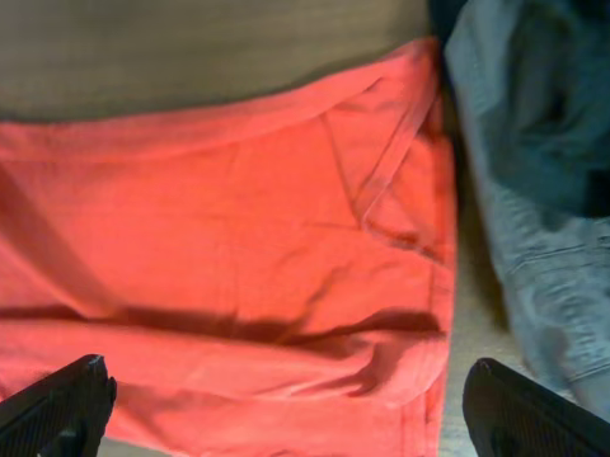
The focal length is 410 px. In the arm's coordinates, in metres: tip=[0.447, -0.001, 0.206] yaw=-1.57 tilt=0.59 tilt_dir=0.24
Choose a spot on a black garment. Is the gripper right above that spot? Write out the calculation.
Black garment: at (597, 154)
Spot straight below the gripper: (333, 315)
Gap right in the image ~ 0.138 m
Gap up in the image ~ 0.089 m
Image right, in the arm's axes = (cos(yaw), sin(yaw)) = (cos(-1.57), sin(-1.57)) = (0.001, -1.000)
Image up, in the arm's axes = (-sin(yaw), cos(yaw)) = (1.000, 0.001)
Move = gap right * image right + gap up * image up = 0.138 * (0.001, -1.000) + 0.089 * (1.000, 0.001) = (0.089, -0.138) m
Target = tip + move = (0.447, -0.001) + (0.089, -0.138) = (0.536, -0.139) m
Distance to move = sqrt(0.089**2 + (-0.138)**2) = 0.164 m
Lined up (within 0.02 m)? 0.164 >= 0.02, so no
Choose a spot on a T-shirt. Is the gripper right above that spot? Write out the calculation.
T-shirt: at (207, 243)
Spot straight below the gripper: (333, 315)
Gap right in the image ~ -0.099 m
Gap up in the image ~ 0.055 m
Image right, in the arm's axes = (cos(yaw), sin(yaw)) = (cos(-1.57), sin(-1.57)) = (0.001, -1.000)
Image up, in the arm's axes = (-sin(yaw), cos(yaw)) = (1.000, 0.001)
Move = gap right * image right + gap up * image up = -0.099 * (0.001, -1.000) + 0.055 * (1.000, 0.001) = (0.055, 0.099) m
Target = tip + move = (0.447, -0.001) + (0.055, 0.099) = (0.502, 0.098) m
Distance to move = sqrt(0.055**2 + 0.099**2) = 0.113 m
Lined up (within 0.02 m)? 0.113 >= 0.02, so no
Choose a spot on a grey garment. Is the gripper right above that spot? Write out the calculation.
Grey garment: at (597, 278)
Spot straight below the gripper: (333, 315)
Gap right in the image ~ 0.140 m
Gap up in the image ~ 0.026 m
Image right, in the arm's axes = (cos(yaw), sin(yaw)) = (cos(-1.57), sin(-1.57)) = (0.001, -1.000)
Image up, in the arm's axes = (-sin(yaw), cos(yaw)) = (1.000, 0.001)
Move = gap right * image right + gap up * image up = 0.140 * (0.001, -1.000) + 0.026 * (1.000, 0.001) = (0.026, -0.140) m
Target = tip + move = (0.447, -0.001) + (0.026, -0.140) = (0.473, -0.141) m
Distance to move = sqrt(0.026**2 + (-0.140)**2) = 0.142 m
Lined up (within 0.02 m)? 0.142 >= 0.02, so no
